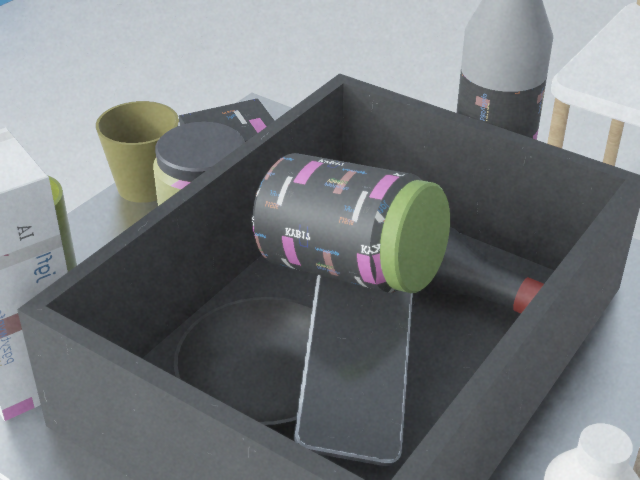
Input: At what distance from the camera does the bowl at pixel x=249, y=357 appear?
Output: The camera is 815 millimetres from the bowl at pixel x=249, y=357.
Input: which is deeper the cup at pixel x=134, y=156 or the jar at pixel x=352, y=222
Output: Looks like the cup.
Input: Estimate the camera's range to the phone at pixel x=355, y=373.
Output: 748 millimetres.
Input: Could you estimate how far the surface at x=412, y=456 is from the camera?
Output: Maybe 593 millimetres.
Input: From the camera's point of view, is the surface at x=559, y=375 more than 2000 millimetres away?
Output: No
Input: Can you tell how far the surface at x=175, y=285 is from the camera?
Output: Around 822 millimetres.
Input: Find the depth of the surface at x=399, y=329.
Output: The depth is 779 millimetres.
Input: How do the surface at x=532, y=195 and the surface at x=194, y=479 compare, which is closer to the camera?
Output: The surface at x=194, y=479 sits closer.
